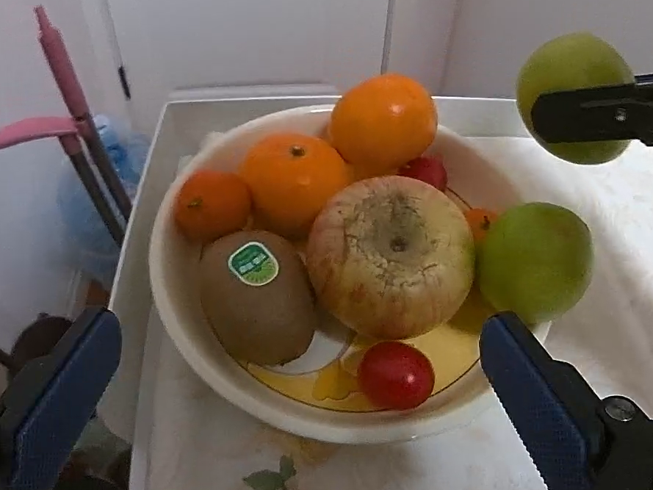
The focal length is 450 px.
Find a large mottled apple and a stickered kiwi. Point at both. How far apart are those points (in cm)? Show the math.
Large mottled apple: at (391, 258), depth ≈ 16.7 cm
Stickered kiwi: at (255, 298), depth ≈ 17.7 cm
Offset in the image plane ≈ 5.5 cm
Depth offset = 17.7 − 16.7 = 1.0 cm
Distance = √(offset in the image plane² + depth offset²) = √(5.5² + 1.0²) = 5.6 cm
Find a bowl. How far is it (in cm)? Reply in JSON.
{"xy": [188, 324], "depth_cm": 17.8}
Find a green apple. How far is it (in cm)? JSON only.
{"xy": [534, 262], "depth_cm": 15.4}
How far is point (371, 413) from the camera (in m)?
0.171
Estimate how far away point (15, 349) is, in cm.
67.0
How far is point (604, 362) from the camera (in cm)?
18.8
